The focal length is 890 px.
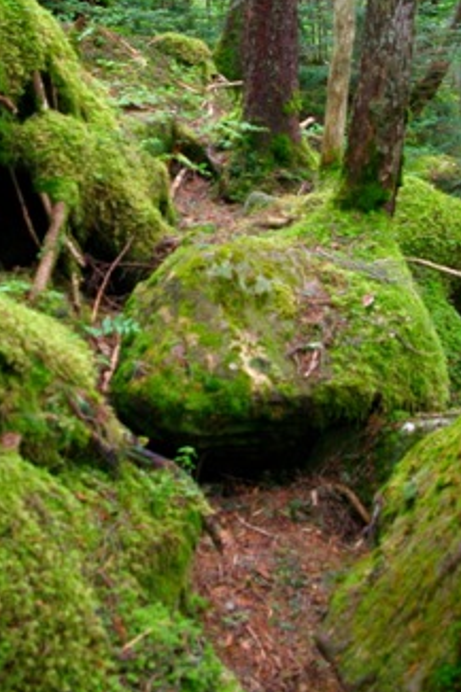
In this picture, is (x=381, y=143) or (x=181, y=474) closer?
(x=181, y=474)

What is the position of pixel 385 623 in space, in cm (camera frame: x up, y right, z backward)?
(-116, 65, -402)

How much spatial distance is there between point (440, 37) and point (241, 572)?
38.1 feet

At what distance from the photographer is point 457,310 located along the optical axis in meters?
7.71

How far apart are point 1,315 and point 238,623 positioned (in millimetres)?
1866

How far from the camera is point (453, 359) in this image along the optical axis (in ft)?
23.0

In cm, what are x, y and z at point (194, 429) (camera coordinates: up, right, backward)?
(-49, -22, -544)

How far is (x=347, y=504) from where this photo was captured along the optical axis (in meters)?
5.66

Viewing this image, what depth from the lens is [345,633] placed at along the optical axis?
425 cm

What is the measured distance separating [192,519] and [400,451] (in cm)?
181

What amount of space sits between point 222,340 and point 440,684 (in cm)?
274

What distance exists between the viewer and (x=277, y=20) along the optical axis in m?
9.38

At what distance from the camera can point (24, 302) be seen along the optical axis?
540 centimetres

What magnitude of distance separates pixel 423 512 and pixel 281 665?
3.06 feet

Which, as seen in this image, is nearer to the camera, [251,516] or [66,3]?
[251,516]

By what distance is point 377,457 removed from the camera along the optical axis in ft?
18.8

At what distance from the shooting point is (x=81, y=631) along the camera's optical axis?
315 centimetres

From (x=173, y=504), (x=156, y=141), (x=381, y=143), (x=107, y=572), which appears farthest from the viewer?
(x=156, y=141)

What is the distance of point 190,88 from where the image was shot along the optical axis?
1173 cm

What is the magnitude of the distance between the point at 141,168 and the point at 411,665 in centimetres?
491

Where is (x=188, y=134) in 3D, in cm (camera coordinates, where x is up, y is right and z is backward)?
(238, -47, -984)

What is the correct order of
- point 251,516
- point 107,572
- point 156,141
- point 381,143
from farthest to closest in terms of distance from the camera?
point 156,141 > point 381,143 > point 251,516 > point 107,572
